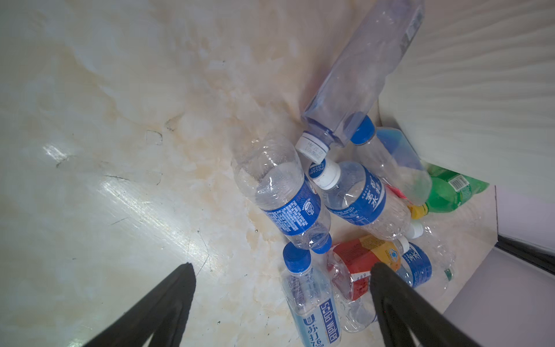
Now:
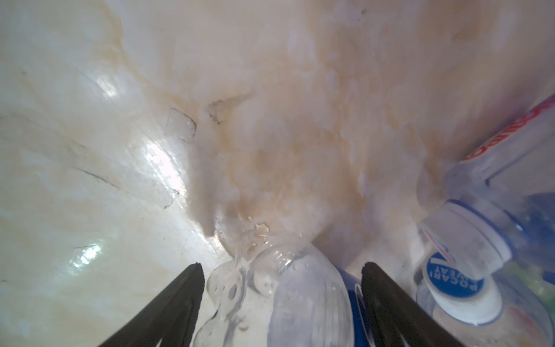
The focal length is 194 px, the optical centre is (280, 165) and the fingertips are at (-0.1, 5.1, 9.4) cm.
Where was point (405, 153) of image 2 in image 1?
[276, 116]
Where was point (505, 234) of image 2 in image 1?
[321, 139]
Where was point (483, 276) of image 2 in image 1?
[320, 160]
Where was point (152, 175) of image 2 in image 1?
[146, 168]
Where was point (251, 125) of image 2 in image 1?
[189, 127]
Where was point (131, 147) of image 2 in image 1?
[131, 155]
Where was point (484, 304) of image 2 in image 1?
[327, 173]
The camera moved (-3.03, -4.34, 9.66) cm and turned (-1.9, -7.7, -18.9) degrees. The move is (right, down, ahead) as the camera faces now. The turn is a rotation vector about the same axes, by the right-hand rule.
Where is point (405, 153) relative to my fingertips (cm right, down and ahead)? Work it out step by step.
In image 1: (276, 116)
Lens distortion: small
Corrected for the turn = (276, 116) rotated by (1.9, 7.7, 18.9) degrees = (319, 114)
Parallax in x = 319 - 405 = -86 px
Pixels from centre = 319 - 280 = 39 px
Depth = (focal length × move right - pixels from centre × move ahead) / parallax = (194 × (-3.03) - 39 × 9.66) / (-86) = (-587.82 - 376.74) / (-86) = -964.56 / (-86) = 11.2 cm
Right of the camera = (x - centre x) × depth / focal length = (405 - 280) × 11.2 / 194 = 7.2 cm
Down from the camera = (y - centre y) × depth / focal length = (153 - 165) × 11.2 / 194 = -0.7 cm
Offset = (right, down, depth) - fingertips = (7.2, -0.7, 11.2) - (-0.1, 5.1, 9.4) = (7.3, -5.8, 1.8) cm
Would the fingertips close on that exact spot? no
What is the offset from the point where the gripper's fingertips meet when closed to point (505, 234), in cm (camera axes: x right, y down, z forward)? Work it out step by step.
In image 1: (321, 139)
Lens distortion: small
Corrected for the turn = (321, 139) rotated by (1.9, 7.7, 18.9) degrees = (357, 151)
Parallax in x = 357 - 505 = -148 px
Pixels from centre = 357 - 280 = 77 px
Depth = (focal length × move right - pixels from centre × move ahead) / parallax = (194 × (-3.03) - 77 × 9.66) / (-148) = (-587.82 - 743.82) / (-148) = -1331.64 / (-148) = 9.0 cm
Right of the camera ≈ 10.4 cm
Down from the camera ≈ 3.0 cm
Offset = (right, down, depth) - fingertips = (10.4, 3.0, 9.0) - (-0.1, 5.1, 9.4) = (10.5, -2.1, -0.4) cm
Would the fingertips close on that exact spot? no
